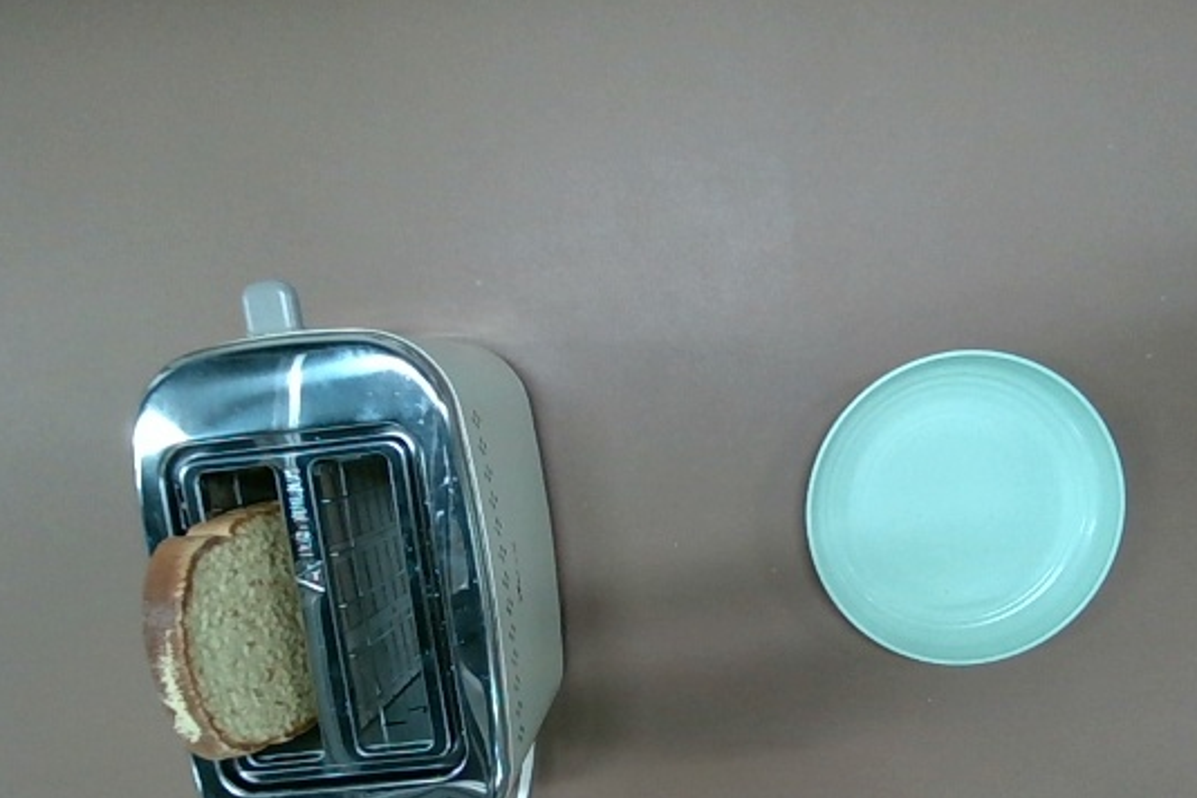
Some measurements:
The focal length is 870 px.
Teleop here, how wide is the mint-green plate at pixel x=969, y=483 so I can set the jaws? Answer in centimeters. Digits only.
20

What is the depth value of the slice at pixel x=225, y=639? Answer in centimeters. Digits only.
37

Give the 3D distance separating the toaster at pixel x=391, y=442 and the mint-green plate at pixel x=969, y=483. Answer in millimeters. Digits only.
358

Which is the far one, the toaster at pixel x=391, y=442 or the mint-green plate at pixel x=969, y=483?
mint-green plate

